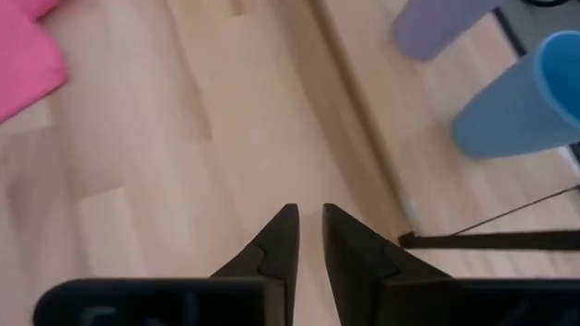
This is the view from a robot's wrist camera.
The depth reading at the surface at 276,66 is 34 cm.
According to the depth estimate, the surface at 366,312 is 7 cm from the camera.
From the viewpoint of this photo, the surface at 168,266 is 26 cm away.
